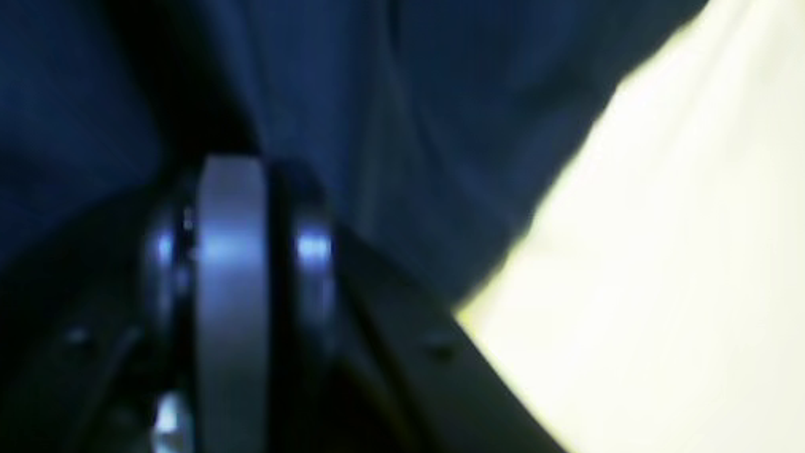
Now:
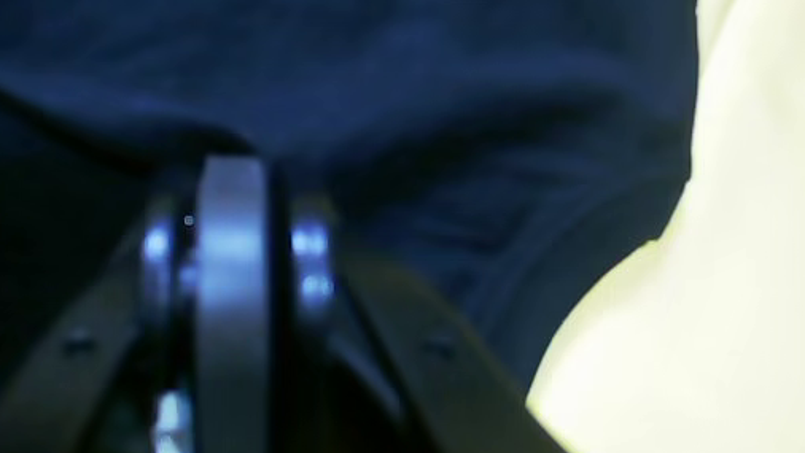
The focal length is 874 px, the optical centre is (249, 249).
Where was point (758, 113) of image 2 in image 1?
out of view
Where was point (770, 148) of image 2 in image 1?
out of view
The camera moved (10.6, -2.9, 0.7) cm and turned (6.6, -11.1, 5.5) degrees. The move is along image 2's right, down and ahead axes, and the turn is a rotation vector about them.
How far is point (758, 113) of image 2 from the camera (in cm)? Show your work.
In image 1: out of view, so can't triangulate
Depth ≈ 30.1 cm
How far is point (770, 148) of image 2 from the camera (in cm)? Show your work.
In image 1: out of view, so can't triangulate
Depth ≈ 30.1 cm
